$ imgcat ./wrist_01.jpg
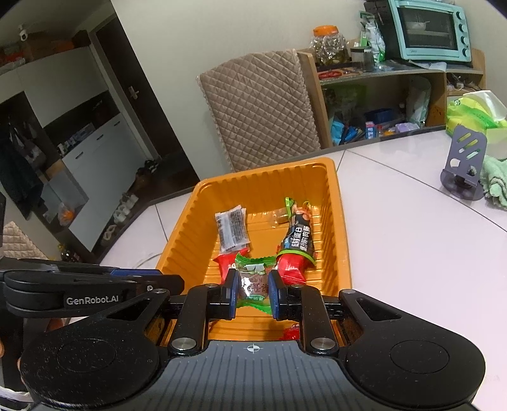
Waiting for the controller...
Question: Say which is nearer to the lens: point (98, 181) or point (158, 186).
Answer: point (98, 181)

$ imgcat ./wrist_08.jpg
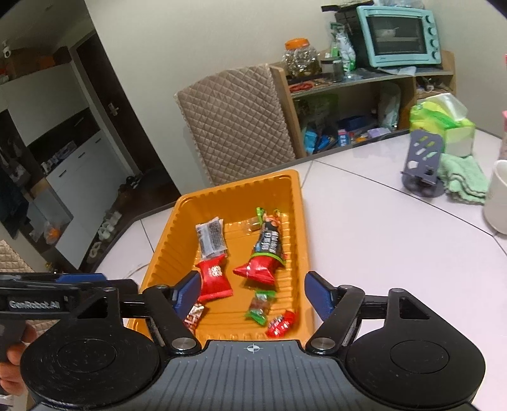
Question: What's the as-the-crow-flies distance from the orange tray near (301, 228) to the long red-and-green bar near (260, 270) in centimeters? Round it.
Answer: 7 cm

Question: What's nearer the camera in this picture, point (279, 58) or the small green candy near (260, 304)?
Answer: the small green candy near (260, 304)

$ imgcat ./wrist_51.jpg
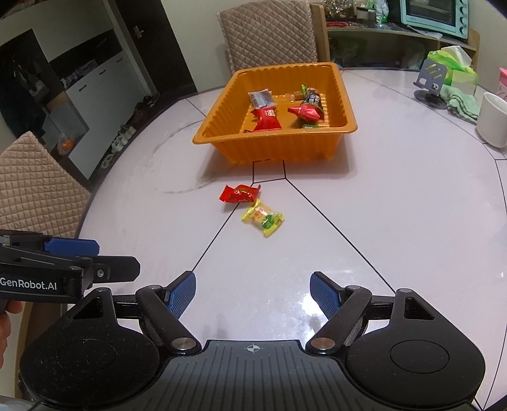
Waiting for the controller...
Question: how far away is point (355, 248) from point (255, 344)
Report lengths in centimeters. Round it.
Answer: 21 cm

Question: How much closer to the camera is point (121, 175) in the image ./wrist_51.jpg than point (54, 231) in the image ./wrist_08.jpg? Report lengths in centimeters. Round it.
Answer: 118 cm

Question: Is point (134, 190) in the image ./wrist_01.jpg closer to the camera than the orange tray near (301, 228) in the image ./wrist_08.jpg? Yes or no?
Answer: no

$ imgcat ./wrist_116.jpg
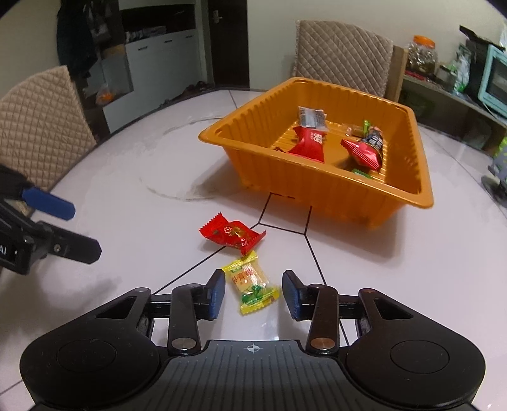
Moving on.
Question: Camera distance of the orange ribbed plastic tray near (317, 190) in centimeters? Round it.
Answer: 21 cm

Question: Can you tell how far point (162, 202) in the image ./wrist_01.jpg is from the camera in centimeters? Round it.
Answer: 52 cm

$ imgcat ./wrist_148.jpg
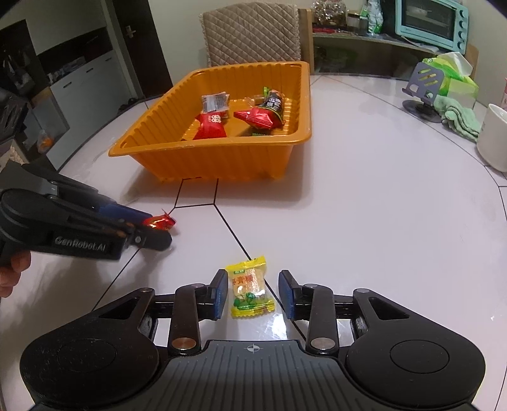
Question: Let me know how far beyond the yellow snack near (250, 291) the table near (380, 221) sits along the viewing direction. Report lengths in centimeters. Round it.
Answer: 3 cm

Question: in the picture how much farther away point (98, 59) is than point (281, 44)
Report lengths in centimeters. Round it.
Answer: 93 cm

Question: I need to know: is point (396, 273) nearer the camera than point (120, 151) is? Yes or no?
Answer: yes

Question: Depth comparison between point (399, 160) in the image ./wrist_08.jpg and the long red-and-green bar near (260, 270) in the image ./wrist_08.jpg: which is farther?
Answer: point (399, 160) in the image ./wrist_08.jpg

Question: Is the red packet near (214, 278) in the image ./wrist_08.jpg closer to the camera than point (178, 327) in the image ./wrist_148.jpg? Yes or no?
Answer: no

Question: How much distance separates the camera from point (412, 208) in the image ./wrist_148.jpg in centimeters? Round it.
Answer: 20 cm

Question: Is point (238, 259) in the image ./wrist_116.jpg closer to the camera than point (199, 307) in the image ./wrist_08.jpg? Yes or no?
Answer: yes

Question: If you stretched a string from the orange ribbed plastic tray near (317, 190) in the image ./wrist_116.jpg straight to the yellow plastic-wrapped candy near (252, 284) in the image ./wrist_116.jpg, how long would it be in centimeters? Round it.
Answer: 10 cm

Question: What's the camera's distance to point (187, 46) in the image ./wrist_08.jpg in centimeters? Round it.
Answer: 91 cm

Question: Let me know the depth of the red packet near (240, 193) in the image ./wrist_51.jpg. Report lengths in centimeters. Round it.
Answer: 29 cm

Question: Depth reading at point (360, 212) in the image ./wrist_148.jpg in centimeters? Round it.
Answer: 21 cm

